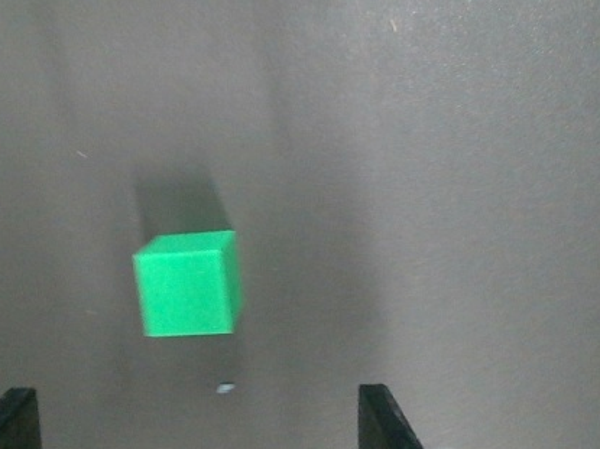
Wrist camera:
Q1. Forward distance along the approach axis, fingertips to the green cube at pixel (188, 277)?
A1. About 2.4 inches along the axis.

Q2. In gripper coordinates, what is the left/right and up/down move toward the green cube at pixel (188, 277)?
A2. The gripper should go 0.3 inches to the left and 1.2 inches up.

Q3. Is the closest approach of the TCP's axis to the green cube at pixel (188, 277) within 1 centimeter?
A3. nope

